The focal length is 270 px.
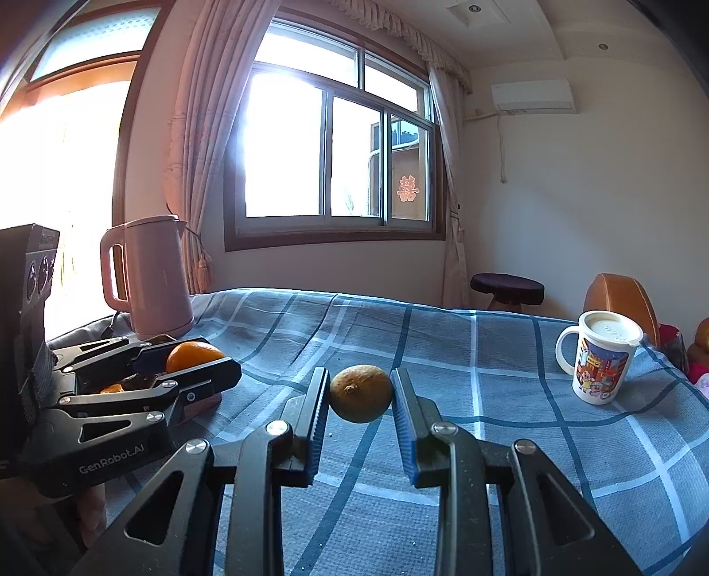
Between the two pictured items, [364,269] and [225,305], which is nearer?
[225,305]

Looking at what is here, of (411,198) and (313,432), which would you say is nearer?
(313,432)

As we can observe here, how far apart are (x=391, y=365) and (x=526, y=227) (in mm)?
2273

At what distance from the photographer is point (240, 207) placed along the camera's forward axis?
1160 millimetres

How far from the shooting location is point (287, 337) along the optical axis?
0.409 meters

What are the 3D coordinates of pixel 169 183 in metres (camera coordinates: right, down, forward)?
(-0.784, -0.506, 0.844)

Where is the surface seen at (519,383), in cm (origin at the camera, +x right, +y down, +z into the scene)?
(20.8, 10.1, 29.7)

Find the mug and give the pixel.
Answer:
[598, 359]

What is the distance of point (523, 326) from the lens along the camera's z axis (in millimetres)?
354

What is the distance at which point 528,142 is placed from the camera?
171.9cm

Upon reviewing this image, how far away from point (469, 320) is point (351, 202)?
1515mm

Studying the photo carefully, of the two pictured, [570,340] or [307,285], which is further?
[307,285]

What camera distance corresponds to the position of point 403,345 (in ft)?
1.245

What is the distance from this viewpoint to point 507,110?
172.4 cm

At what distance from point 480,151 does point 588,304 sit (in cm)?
170.1

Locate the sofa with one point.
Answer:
(618,301)

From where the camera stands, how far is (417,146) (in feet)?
6.679

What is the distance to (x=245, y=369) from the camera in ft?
1.110

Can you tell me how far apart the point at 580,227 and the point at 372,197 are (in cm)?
171.5
